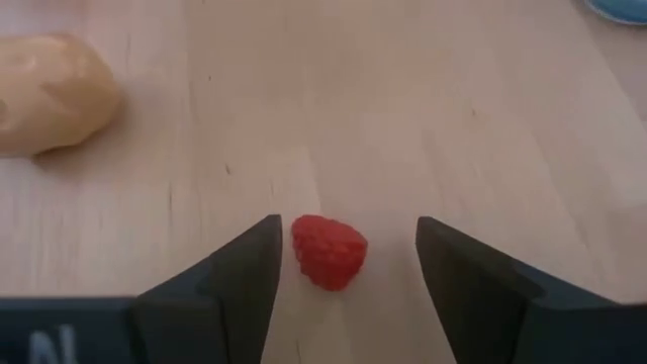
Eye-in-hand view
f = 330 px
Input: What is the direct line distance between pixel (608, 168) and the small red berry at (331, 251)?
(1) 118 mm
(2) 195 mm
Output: 1
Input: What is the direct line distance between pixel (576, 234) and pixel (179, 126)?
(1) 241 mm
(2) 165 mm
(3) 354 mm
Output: 2
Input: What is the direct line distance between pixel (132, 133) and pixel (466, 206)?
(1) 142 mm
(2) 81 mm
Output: 1
